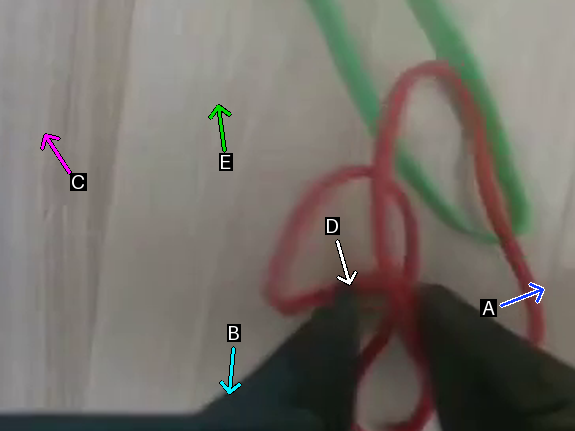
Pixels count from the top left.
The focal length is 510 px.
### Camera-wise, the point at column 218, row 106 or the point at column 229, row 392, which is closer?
the point at column 229, row 392

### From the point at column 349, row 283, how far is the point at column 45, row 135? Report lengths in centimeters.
5.9cm

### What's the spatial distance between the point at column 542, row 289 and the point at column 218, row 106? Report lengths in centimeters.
6.8cm

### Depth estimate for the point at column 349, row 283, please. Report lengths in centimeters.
9.2cm

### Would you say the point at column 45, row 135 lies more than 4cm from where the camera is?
yes

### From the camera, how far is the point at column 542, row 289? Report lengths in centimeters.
9.2cm

